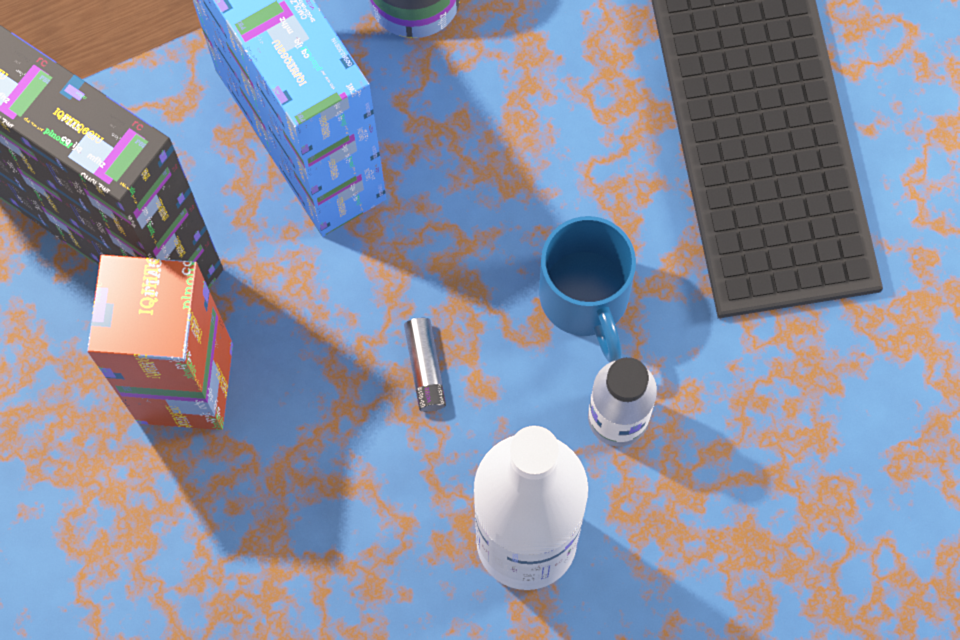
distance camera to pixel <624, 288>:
1.50 m
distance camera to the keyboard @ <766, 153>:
1.60 m
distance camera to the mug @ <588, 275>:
1.58 m
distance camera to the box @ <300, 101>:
1.38 m
